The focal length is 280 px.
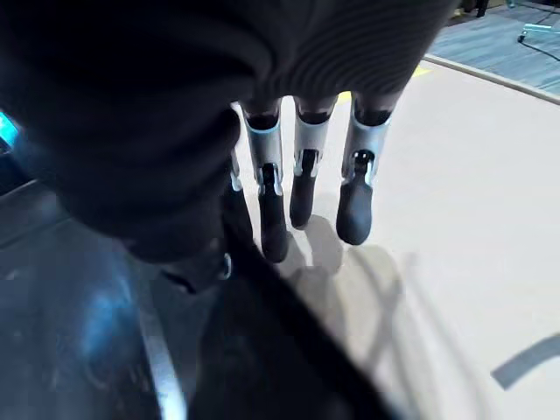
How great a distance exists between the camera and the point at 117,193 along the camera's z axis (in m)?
0.068

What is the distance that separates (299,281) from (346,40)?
9.6 centimetres

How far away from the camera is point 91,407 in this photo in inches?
4.56

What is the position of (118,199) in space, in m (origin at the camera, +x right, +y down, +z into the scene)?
(-0.037, -0.006, 0.070)

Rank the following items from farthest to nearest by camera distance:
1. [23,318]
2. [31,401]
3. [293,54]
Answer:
[23,318], [31,401], [293,54]

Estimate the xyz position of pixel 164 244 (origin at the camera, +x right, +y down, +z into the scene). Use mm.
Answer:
(-30, 6, 82)

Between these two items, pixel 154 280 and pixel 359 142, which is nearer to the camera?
pixel 359 142

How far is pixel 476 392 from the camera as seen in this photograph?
0.302ft

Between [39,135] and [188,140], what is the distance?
30 mm

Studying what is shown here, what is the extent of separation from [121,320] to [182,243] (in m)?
0.065

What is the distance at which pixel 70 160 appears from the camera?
0.057m

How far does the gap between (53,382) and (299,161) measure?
5.87 inches

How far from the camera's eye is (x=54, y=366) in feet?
0.417

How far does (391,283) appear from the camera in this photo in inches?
5.27

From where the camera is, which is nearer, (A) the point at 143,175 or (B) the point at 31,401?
(A) the point at 143,175

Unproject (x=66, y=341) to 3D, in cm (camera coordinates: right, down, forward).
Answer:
(-9.7, 5.8, 13.4)

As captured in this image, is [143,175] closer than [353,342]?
Yes

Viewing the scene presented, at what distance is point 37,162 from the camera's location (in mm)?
62

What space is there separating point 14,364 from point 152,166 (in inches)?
5.82

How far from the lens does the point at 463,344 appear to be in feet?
0.348

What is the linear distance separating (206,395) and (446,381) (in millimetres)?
85

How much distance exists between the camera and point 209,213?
0.082 metres

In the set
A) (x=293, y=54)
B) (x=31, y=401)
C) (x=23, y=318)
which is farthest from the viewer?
(x=23, y=318)
